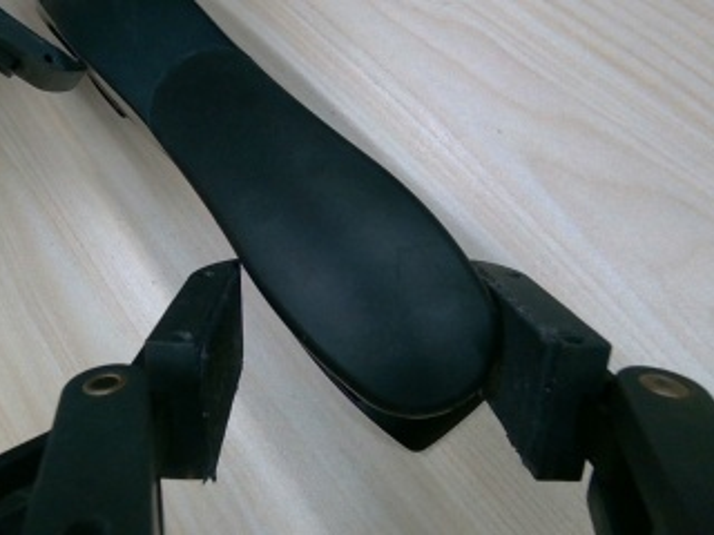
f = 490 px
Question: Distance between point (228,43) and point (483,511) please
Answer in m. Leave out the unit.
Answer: 0.180

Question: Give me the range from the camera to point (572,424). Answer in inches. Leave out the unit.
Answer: 3.1

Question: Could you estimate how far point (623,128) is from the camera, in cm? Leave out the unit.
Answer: 19.0

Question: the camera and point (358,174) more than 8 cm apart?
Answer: Yes.

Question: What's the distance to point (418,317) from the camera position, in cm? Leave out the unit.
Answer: 9.3

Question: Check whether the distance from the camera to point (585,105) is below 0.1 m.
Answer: No.

